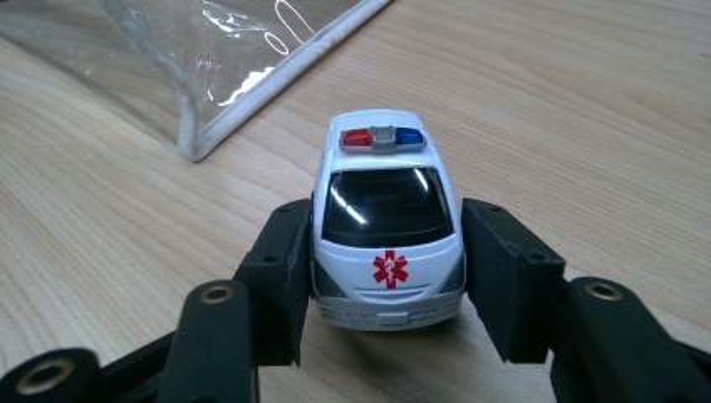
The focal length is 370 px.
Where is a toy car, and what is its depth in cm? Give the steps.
Location: (388, 219)
Edge pixels: (312, 219), (456, 219)
Apparent span = 456 - 312 = 144 px
Actual span: about 3.4 cm
Distance = focal length * actual span / apparent span = 370 * 3.4 / 144 = 8.7 cm
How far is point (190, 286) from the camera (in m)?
0.123
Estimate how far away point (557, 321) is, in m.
0.068
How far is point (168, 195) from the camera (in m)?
0.147
